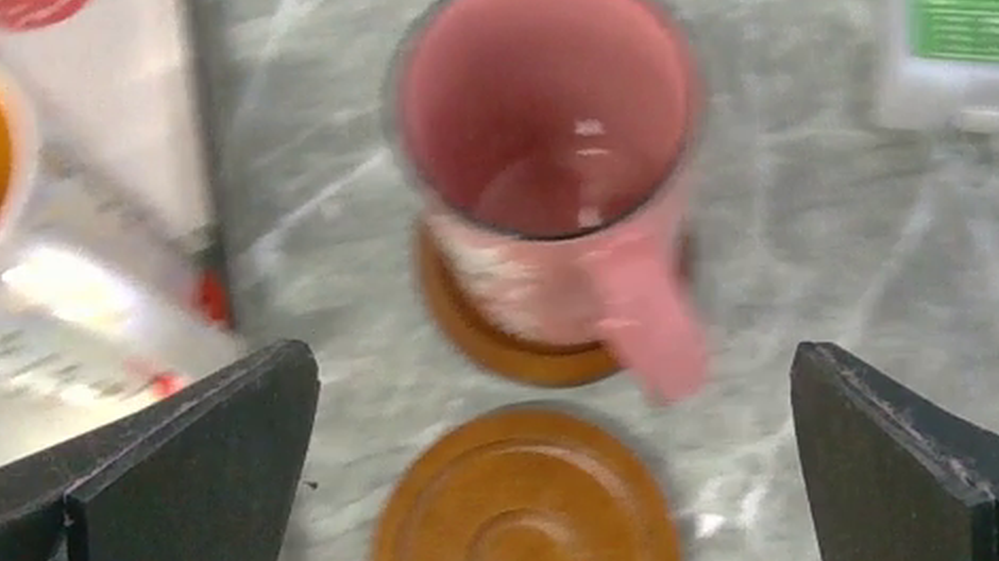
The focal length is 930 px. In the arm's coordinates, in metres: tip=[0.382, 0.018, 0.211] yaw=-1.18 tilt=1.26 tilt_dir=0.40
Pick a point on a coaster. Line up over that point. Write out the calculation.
Coaster: at (528, 557)
Going straight down, the gripper lands at: (599, 502)
Error right in the picture ≈ -0.026 m
Error up in the picture ≈ -0.018 m
Picture right, in the arm's axes = (cos(yaw), sin(yaw)) = (cos(-1.18), sin(-1.18)) = (0.381, -0.925)
Picture up, in the arm's axes = (-sin(yaw), cos(yaw)) = (0.925, 0.381)
Move = error right * picture right + error up * picture up = -0.026 * (0.381, -0.925) + (-0.018) * (0.925, 0.381) = (-0.027, 0.017) m
Goal = tip + move = (0.382, 0.018) + (-0.027, 0.017) = (0.355, 0.035) m
Length of the move = sqrt((-0.027)^2 + 0.017^2) = 0.032 m
Lined up already (within 0.02 m)? 0.032 >= 0.02, so no
